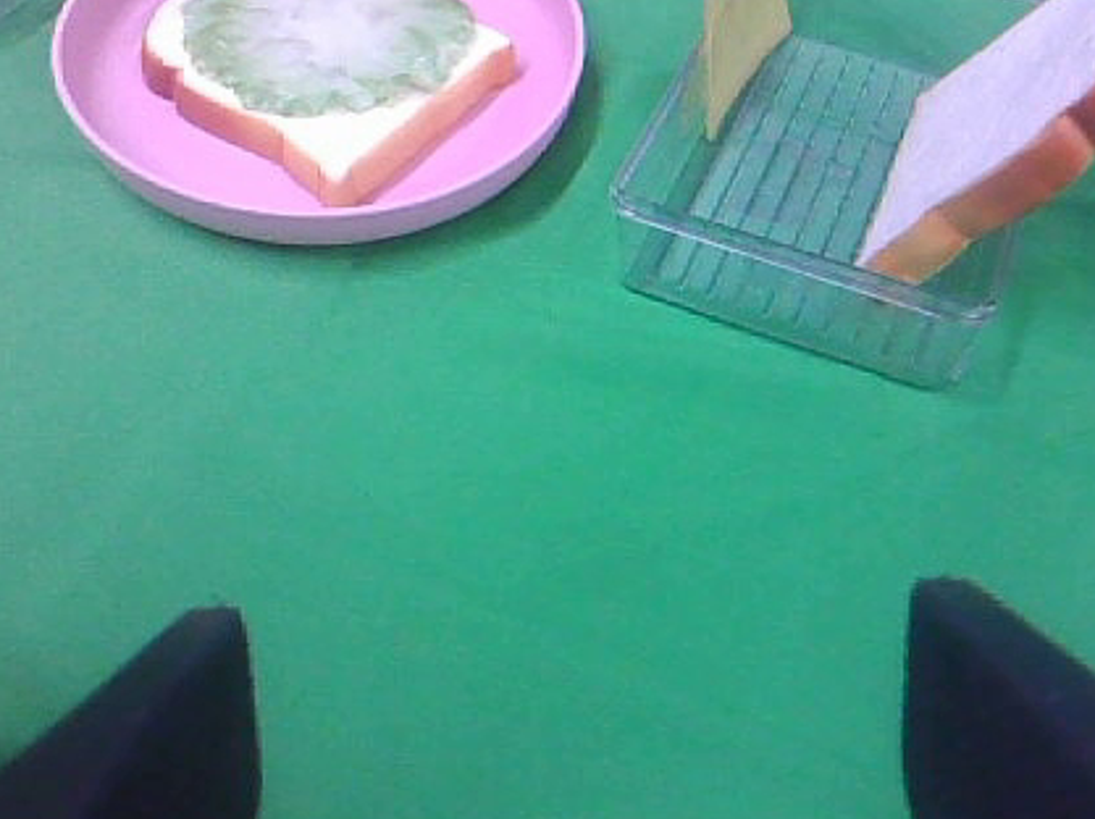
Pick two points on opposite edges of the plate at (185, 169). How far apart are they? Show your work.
Physical size ≈ 20.1 cm
Opposite edges: (53, 63), (581, 63)
Apparent size = 581 - 53 = 528 px
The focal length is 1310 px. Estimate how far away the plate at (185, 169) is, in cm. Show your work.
Depth = focal length · physical size / apparent size = 1310 · 20.1 / 528 = 49.9 cm
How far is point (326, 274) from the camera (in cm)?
47.3
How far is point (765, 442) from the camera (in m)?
0.435
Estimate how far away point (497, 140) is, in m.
0.515
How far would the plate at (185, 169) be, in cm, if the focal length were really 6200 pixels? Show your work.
Depth = focal length · physical size / apparent size = 6200 · 20.1 / 528 = 236.0 cm
